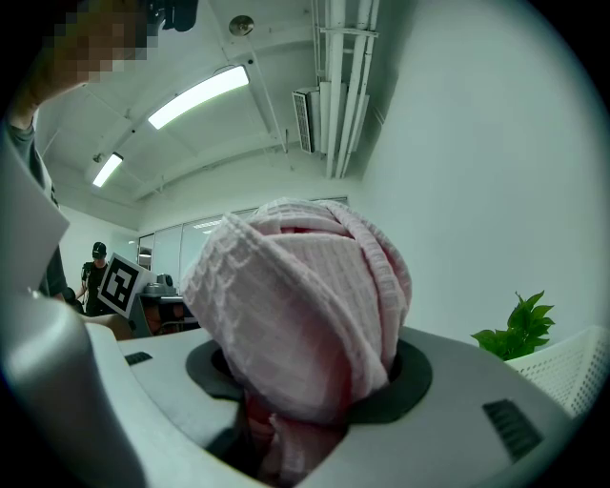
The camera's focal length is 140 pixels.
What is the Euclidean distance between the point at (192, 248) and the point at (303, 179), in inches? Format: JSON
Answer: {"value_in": 99.8}
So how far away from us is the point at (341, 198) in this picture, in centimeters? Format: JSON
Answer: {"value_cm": 224.5}
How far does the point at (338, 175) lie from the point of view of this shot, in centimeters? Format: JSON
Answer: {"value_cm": 223.9}
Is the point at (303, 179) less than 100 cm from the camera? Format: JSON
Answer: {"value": false}
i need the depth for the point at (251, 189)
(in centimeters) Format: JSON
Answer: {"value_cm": 243.7}
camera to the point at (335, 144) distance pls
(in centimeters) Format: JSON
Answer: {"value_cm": 166.0}
